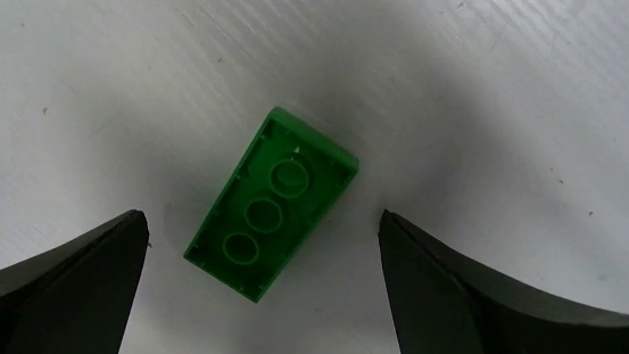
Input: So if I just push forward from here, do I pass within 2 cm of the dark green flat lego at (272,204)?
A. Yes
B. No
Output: A. Yes
